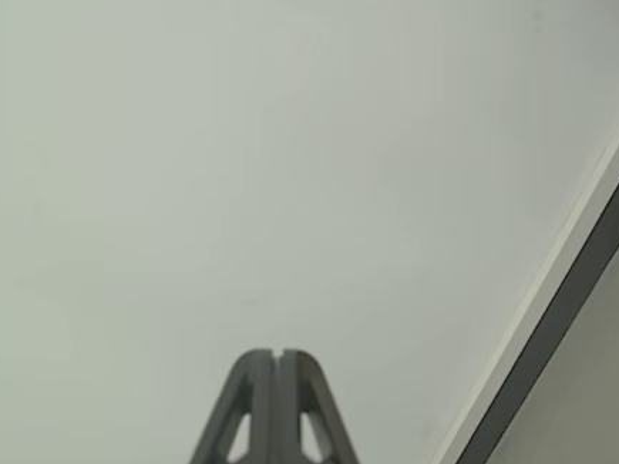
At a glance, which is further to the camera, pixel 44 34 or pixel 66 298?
pixel 66 298

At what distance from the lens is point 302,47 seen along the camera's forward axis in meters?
0.66

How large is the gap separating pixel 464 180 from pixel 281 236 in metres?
0.20

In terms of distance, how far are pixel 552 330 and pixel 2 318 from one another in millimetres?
630

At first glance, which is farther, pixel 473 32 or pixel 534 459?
pixel 534 459

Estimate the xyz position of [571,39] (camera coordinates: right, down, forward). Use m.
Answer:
(0.243, -0.178, 0.687)

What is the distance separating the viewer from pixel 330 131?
0.70 m

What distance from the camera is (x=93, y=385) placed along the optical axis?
79.8cm

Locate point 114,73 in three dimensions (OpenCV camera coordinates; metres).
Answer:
(-0.179, -0.143, 0.654)

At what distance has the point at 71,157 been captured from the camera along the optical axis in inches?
26.83

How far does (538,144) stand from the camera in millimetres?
729

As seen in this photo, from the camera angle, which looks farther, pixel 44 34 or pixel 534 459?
pixel 534 459

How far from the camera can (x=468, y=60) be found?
68.5 centimetres

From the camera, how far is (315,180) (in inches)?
28.28

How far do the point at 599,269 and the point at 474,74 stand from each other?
276mm

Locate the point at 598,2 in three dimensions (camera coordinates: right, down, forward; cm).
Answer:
(26.3, -20.8, 67.5)

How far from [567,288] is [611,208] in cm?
10.1

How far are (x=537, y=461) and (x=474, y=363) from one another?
0.457 ft

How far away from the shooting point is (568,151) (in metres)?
0.73

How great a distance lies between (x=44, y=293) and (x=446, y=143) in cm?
45.0

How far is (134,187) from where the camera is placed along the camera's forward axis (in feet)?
2.30
